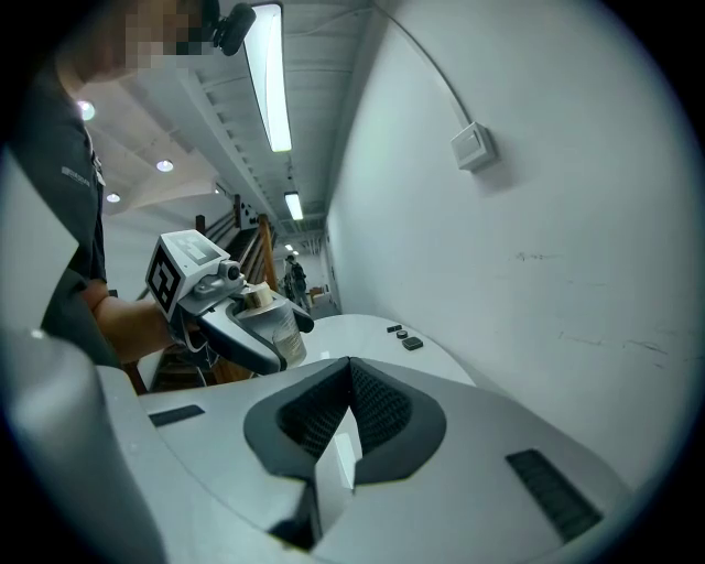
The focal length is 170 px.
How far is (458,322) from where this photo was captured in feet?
1.565

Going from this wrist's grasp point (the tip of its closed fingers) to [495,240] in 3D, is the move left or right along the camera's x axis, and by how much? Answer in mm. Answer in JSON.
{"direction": "right", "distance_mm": 342}

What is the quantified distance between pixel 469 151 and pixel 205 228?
446.4 cm

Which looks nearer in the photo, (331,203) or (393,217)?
(393,217)

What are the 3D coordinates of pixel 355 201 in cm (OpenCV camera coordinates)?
(1.6, -67.7, 135.4)

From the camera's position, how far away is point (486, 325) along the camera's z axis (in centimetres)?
37.2

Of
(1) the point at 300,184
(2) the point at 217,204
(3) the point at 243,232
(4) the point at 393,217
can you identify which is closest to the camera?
(4) the point at 393,217

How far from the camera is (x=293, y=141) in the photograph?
1491 millimetres

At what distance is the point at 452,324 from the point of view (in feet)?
1.665

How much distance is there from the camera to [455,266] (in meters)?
0.464

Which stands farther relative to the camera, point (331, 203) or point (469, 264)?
point (331, 203)

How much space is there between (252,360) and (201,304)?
0.082m

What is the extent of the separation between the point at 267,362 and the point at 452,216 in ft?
1.793

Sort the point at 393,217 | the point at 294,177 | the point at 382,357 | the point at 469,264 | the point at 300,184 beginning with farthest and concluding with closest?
1. the point at 300,184
2. the point at 294,177
3. the point at 393,217
4. the point at 382,357
5. the point at 469,264

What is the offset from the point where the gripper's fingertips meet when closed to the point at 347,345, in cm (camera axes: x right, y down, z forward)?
(-2.0, 24.8, 62.6)

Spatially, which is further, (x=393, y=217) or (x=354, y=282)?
(x=354, y=282)

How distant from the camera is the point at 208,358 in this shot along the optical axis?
152 mm

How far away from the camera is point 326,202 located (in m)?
3.142

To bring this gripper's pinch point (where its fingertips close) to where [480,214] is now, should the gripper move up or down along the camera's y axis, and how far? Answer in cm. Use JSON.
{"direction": "up", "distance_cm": 21.7}

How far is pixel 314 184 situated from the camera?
2.588 metres

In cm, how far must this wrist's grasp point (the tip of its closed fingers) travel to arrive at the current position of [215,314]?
13.3

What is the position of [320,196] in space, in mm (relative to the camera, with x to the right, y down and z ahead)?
(-663, -1652, 3078)

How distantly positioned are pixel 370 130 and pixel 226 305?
1.130 meters

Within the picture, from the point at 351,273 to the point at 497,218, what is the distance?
1680 mm

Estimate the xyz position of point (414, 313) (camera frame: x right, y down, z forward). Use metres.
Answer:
(0.287, 0.158, 0.743)

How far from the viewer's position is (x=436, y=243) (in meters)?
0.530

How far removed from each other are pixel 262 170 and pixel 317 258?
2.904 meters
